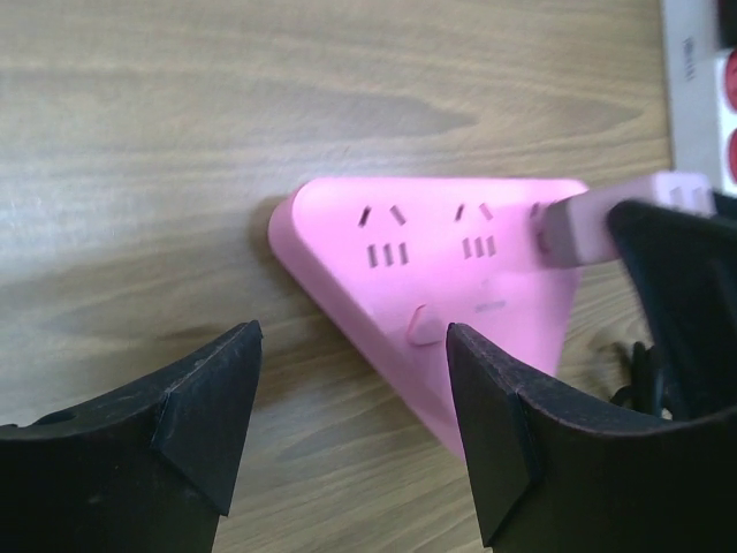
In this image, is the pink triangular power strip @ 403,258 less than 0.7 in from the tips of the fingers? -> No.
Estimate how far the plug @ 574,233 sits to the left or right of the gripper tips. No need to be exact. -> 3 in to the right.
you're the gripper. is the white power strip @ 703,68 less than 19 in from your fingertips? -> Yes.
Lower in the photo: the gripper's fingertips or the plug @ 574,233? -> The gripper's fingertips.
